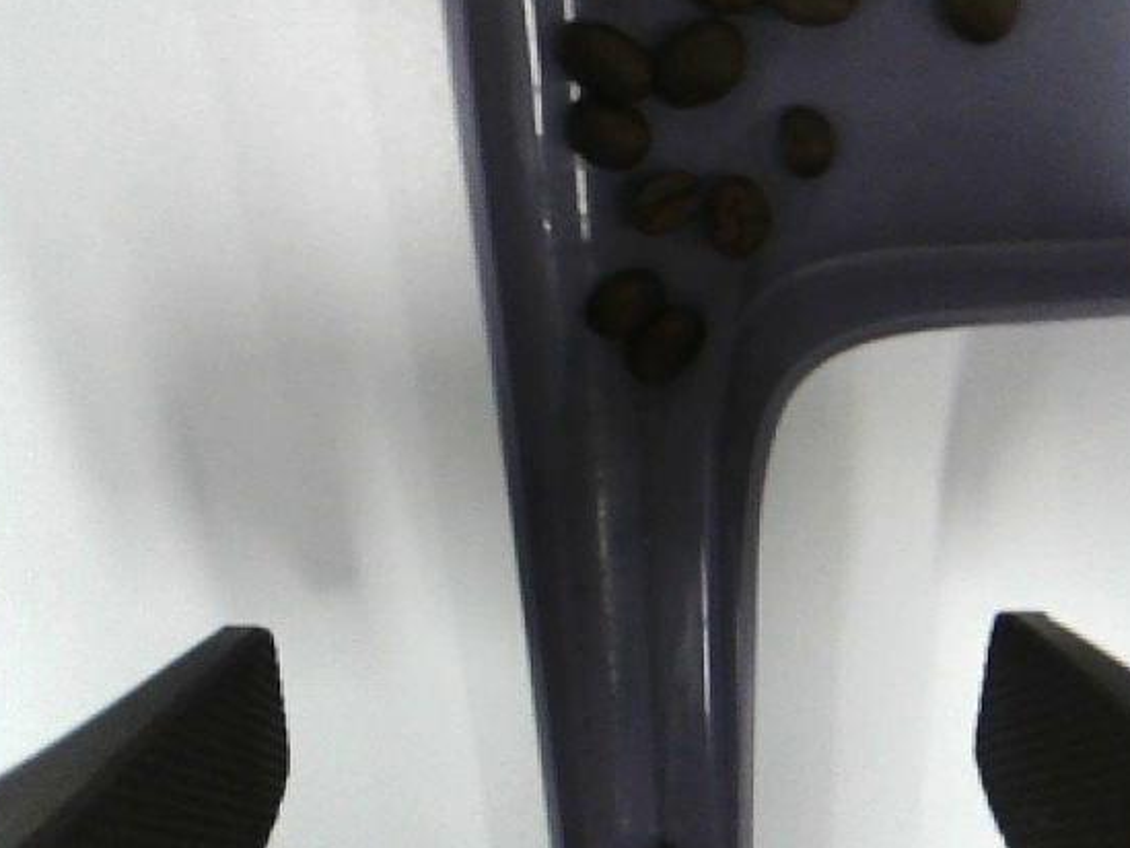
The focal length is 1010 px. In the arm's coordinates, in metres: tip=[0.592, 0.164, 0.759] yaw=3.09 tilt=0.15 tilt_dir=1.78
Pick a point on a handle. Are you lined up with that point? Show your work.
Handle: at (632, 657)
Spot straight below the gripper: (614, 505)
Error right in the picture ≈ 0.003 m
Error up in the picture ≈ -0.028 m
Picture right, in the arm's axes = (cos(yaw), sin(yaw)) = (cos(3.09), sin(3.09)) = (-0.999, 0.052)
Picture up, in the arm's axes = (-sin(yaw), cos(yaw)) = (-0.052, -0.999)
Move = error right · picture right + error up · picture up = 0.003 · (-0.999, 0.052) + (-0.028) · (-0.052, -0.999) = (-0.002, 0.028) m
Goal = tip + move = (0.592, 0.164) + (-0.002, 0.028) = (0.590, 0.192) m
Length of the move = √((-0.002)² + 0.028²) = 0.028 m
Lined up (within 0.02 m)? 0.028 ≥ 0.02, so no
